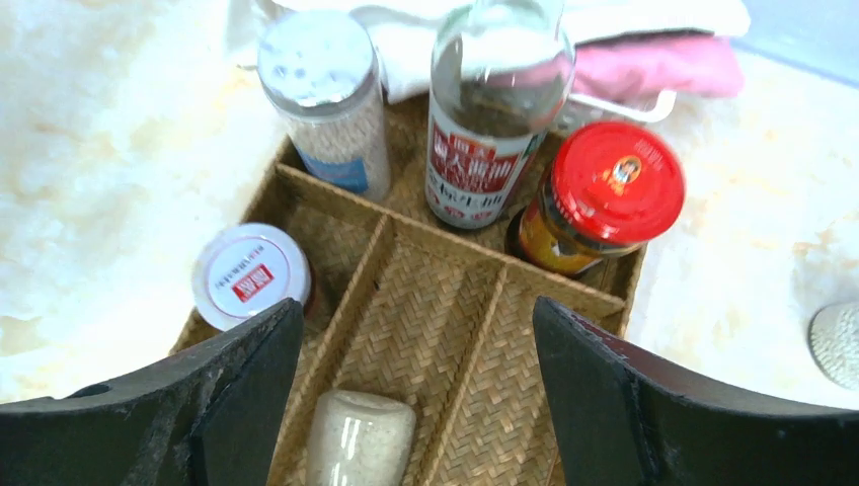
With respect to the gripper tips, the lateral displacement of the grey-lidded jar at (x=317, y=63) is 4.9 cm left.
Projected onto the approach axis, the distance from the fingertips to the grey-lidded jar at (x=317, y=63) comes to 12.1 cm.
Relative to my fingers, the white-lidded jar at (x=251, y=268) is on my left.
The fingertips would draw level with the white-lidded jar at (x=251, y=268) after a forward move of 6.2 cm.
The straight-line distance between the gripper tips and the brown divided tray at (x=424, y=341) is 18.1 cm.
